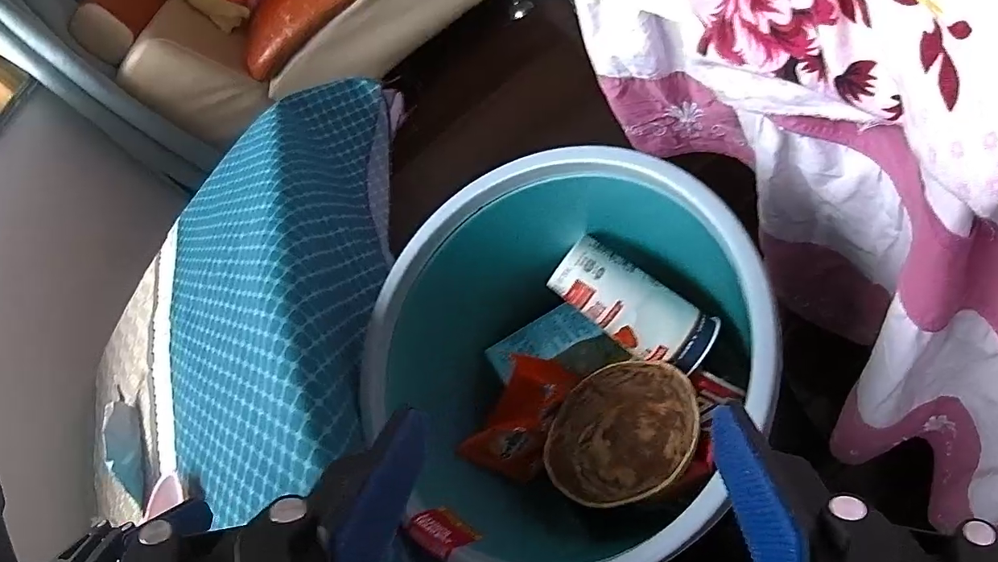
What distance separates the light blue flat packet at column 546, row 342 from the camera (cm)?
35.5
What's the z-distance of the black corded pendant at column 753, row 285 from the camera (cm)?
Can't see any black corded pendant.
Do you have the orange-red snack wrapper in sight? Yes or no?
Yes.
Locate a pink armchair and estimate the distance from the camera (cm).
Not in the image.
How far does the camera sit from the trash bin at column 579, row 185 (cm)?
29.0
